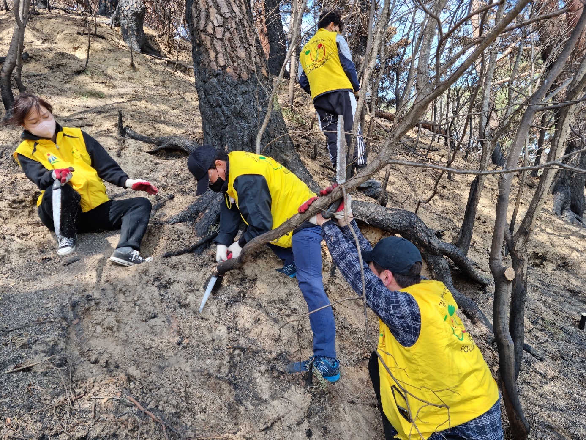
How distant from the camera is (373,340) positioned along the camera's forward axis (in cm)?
301

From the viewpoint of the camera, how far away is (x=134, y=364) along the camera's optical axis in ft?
7.18

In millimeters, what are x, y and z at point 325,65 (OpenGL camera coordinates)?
(328, 1575, -3762)

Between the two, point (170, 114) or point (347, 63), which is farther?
point (170, 114)

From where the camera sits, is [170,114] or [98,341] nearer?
[98,341]

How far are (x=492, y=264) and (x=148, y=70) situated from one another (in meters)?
6.00

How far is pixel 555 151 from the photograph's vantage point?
8.76 feet

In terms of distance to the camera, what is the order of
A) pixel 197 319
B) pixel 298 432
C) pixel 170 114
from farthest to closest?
pixel 170 114, pixel 197 319, pixel 298 432

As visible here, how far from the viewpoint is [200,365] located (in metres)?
2.31

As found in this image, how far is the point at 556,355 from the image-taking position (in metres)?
3.22

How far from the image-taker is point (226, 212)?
2932mm

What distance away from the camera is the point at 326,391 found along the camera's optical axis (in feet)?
7.72

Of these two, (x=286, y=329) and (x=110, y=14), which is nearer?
(x=286, y=329)

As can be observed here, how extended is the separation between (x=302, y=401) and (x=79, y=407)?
1.23 m

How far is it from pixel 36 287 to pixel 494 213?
5.59 m

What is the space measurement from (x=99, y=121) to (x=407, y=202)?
4037mm

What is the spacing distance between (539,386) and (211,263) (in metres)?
2.76

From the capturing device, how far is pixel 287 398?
7.46 ft

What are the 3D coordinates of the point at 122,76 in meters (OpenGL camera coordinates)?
(-2.69, 2.25, -5.79)

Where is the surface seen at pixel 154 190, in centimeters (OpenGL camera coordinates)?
(-124, 27, -330)

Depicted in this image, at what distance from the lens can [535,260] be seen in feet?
16.3

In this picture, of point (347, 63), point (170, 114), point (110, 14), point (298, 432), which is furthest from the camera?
point (110, 14)

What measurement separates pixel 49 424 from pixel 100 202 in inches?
76.2
